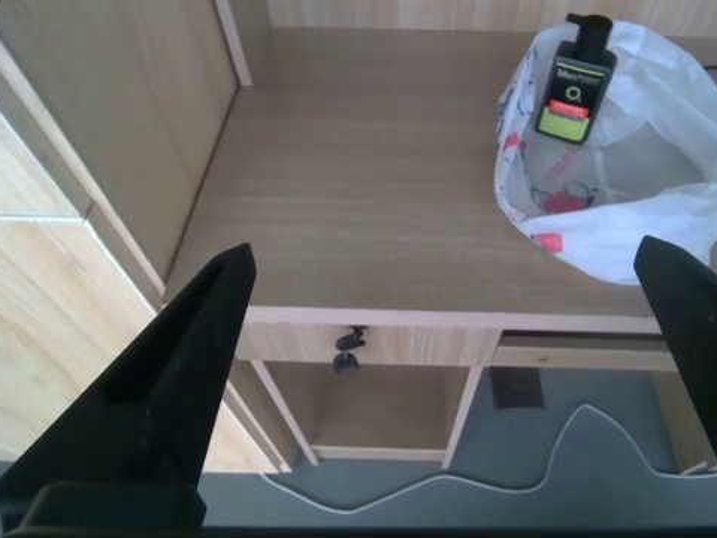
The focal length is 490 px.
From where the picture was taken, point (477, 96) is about 24 inches away.
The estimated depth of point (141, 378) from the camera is 3 inches.
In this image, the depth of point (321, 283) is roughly 18 inches.
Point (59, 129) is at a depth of 13 inches.
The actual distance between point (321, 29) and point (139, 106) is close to 15 inches.
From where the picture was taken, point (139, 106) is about 16 inches away.
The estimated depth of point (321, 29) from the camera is 28 inches.
